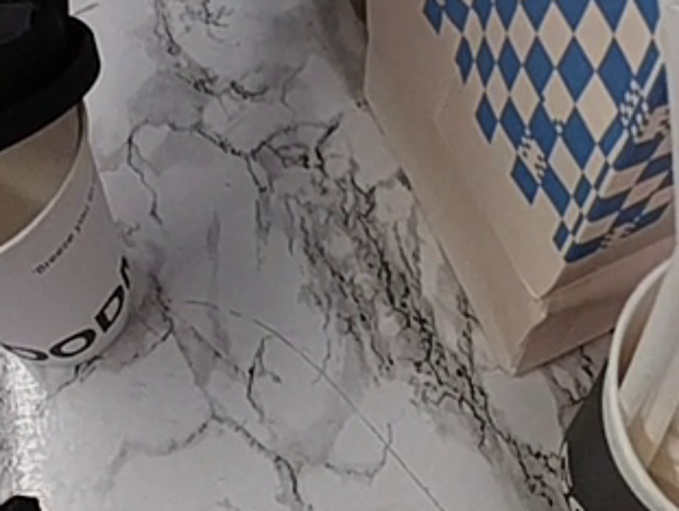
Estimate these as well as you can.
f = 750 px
<question>Judging from the image, how far is the point at (x=51, y=239) from the point at (x=328, y=204), in cm? Tell me briefly.</question>
<answer>roughly 14 cm</answer>
<question>Please tell me the depth of the point at (x=463, y=267) as seen from the camera. (in cm) Tell me briefly.</question>
<answer>It's roughly 30 cm from the lens.</answer>
<question>For the point at (x=328, y=204) and the point at (x=444, y=73), how much farther from the camera is the first, in cm? Tell me briefly.</question>
<answer>Looks like 8 cm.</answer>
<question>Tell me the depth offset from the point at (x=660, y=73) to the point at (x=577, y=116). (in cm) Tell me briefly.</question>
<answer>by 4 cm</answer>
<question>From where this photo was taken, how far away is the point at (x=51, y=239), in cm? Tell me briefly.</question>
<answer>I'd estimate 22 cm.</answer>
<question>I need to know if the point at (x=457, y=97) is closer than 10 cm to the camera.</question>
<answer>No.</answer>
